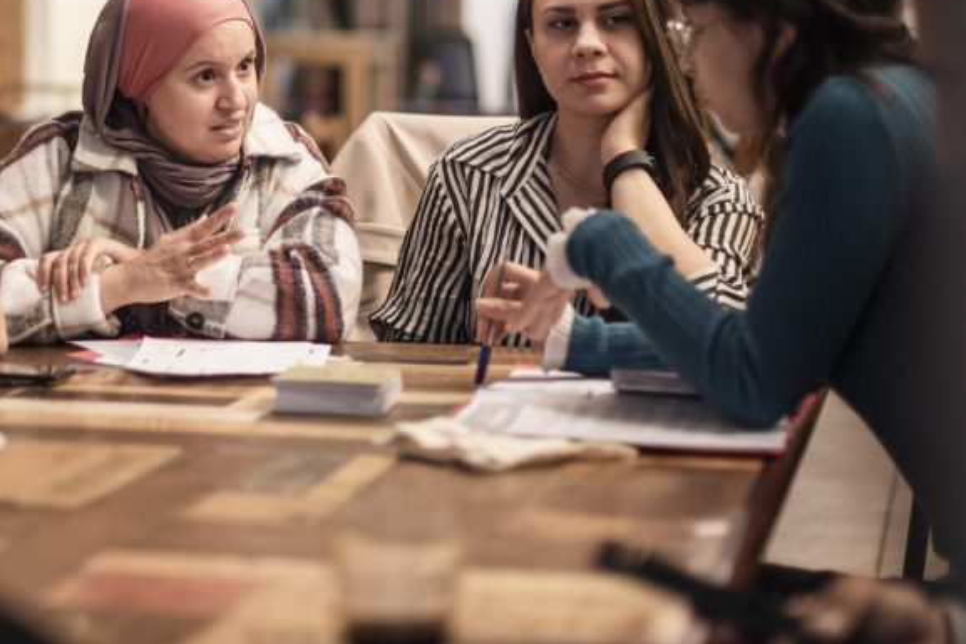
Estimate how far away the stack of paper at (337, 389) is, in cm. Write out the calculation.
Endpoints: (272, 386), (401, 391)
Physical size ≈ 15.2 cm
Size in the image = √((401 - 272)² + (391 - 386)²) = 129 px
Focal length ≈ 1980 px
Depth = focal length × physical size / size in the image = 1980 × 15.2 / 129 = 233.3 cm
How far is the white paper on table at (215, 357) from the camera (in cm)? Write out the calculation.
Endpoints: (130, 358), (329, 357)
Physical size ≈ 27.6 cm
Size in the image = √((329 - 130)² + (358 - 357)²) = 199 px
Depth = focal length × physical size / size in the image = 1980 × 27.6 / 199 = 274.6 cm
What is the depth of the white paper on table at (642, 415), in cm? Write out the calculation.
Endpoints: (471, 398), (790, 432)
Physical size ≈ 36.6 cm
Size in the image = √((790 - 471)² + (432 - 398)²) = 321 px
Depth = focal length × physical size / size in the image = 1980 × 36.6 / 321 = 225.8 cm
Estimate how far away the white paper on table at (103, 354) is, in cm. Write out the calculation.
Endpoints: (69, 353), (138, 351)
Physical size ≈ 9.8 cm
Size in the image = √((138 - 69)² + (353 - 351)²) = 69 px
Depth = focal length × physical size / size in the image = 1980 × 9.8 / 69 = 281.2 cm
